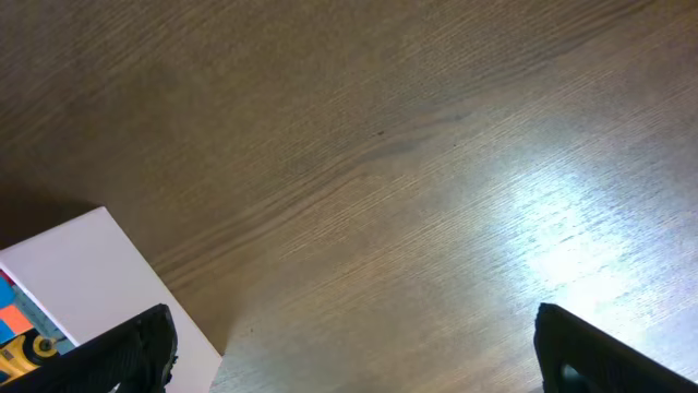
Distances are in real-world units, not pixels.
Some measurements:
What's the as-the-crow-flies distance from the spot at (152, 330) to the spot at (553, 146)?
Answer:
328 millimetres.
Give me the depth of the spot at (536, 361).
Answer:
365 millimetres.
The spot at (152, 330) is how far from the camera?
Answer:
84 millimetres.
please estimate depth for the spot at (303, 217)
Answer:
319 millimetres.
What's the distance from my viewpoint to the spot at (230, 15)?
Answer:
275 millimetres.
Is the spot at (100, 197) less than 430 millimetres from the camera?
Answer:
Yes.
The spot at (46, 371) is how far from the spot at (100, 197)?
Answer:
299 millimetres.
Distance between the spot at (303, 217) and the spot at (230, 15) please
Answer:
174 millimetres.
